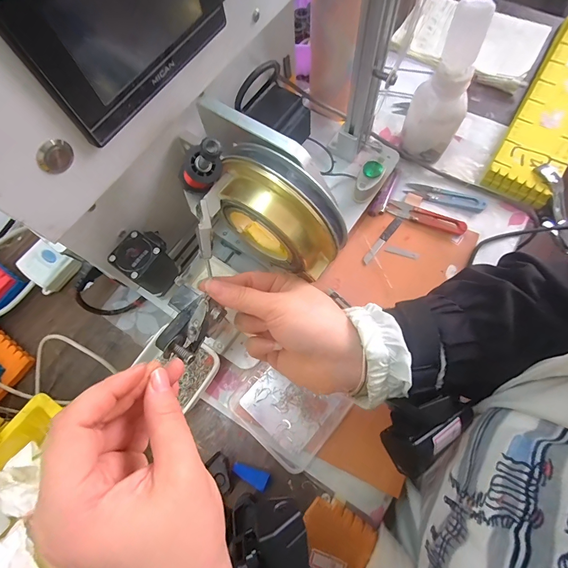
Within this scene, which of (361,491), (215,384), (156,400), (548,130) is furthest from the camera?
(548,130)

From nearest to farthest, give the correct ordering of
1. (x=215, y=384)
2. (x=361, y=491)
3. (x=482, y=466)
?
(x=482, y=466) → (x=361, y=491) → (x=215, y=384)

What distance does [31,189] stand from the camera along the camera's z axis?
203 millimetres

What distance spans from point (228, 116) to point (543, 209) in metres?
0.422

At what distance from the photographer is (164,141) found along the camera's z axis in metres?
0.314

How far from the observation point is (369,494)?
1.110ft

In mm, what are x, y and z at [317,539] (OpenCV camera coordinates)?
(32, 246, 318)

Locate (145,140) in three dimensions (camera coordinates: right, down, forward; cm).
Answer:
(-11.1, -11.5, 26.6)

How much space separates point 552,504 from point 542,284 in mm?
147

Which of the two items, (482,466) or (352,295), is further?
(352,295)

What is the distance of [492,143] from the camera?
18.29 inches

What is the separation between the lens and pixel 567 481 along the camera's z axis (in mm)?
171

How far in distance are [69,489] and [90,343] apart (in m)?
0.319

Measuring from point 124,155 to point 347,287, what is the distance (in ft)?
0.900

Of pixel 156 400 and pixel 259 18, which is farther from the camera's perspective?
pixel 259 18

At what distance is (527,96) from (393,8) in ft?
0.976

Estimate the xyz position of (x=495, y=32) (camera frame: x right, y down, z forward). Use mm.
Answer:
(328, -390, 513)

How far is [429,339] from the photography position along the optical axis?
0.791 ft

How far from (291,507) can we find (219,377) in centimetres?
19.6

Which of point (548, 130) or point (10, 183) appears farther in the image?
point (548, 130)

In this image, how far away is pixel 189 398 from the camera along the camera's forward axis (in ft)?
1.196

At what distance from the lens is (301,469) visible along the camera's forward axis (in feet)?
1.140

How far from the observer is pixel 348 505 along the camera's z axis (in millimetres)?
336
